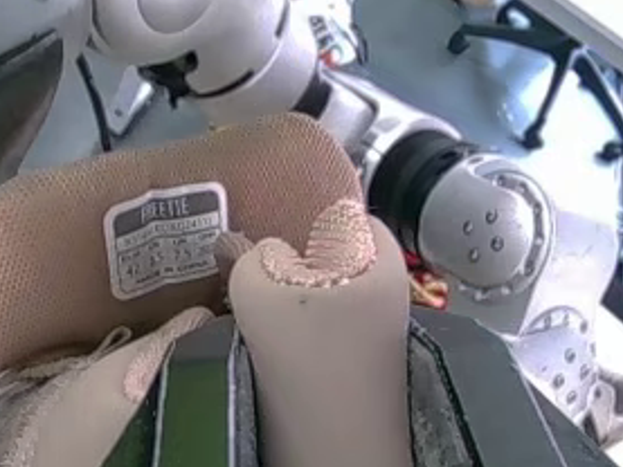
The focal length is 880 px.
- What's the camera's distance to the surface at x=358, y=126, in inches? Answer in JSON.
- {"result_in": 17.3}
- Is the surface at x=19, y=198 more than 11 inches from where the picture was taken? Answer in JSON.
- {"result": false}
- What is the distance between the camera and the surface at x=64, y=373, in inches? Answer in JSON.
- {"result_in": 4.5}
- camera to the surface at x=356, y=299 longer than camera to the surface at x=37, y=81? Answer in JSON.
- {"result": false}
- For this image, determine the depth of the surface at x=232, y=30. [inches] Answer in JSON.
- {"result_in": 14.3}
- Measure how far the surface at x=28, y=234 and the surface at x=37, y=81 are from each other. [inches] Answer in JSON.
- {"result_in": 6.9}
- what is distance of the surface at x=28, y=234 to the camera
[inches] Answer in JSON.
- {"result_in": 4.8}
